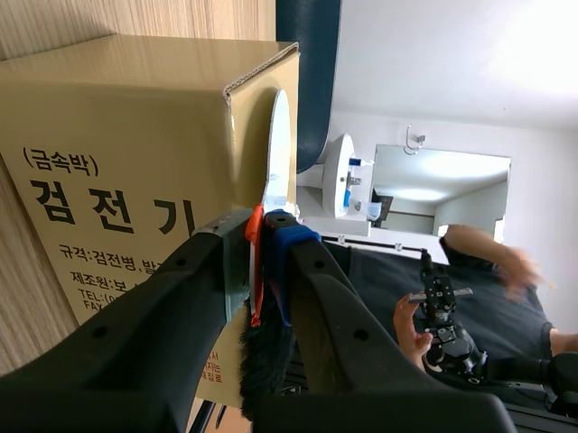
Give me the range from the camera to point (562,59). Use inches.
Roughly 62.6 inches from the viewpoint.

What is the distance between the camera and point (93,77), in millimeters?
Roughly 115 millimeters.

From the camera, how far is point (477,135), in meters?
Point (477,135) sits about 2.383 meters away.

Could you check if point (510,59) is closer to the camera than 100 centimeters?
No

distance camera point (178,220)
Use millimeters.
Roughly 130 millimeters from the viewpoint.

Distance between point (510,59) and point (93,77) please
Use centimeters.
Looks like 200.4 centimeters.

